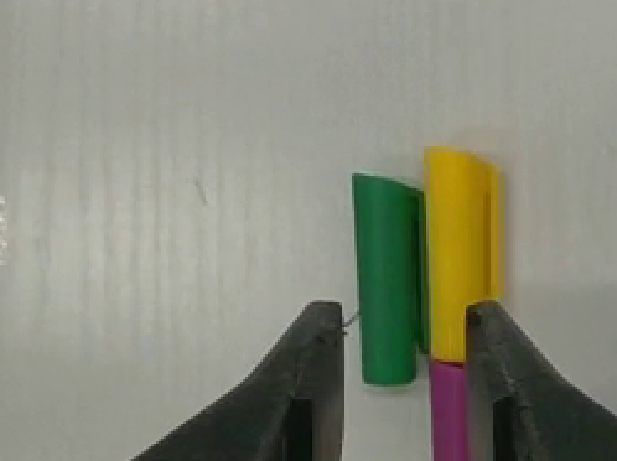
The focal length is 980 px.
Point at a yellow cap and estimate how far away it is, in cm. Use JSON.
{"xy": [462, 182], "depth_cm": 18.7}
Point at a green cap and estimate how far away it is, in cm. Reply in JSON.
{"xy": [390, 261], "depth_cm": 19.1}
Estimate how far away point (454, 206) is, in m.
0.19
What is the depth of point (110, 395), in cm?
20.9
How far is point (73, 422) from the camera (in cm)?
21.1
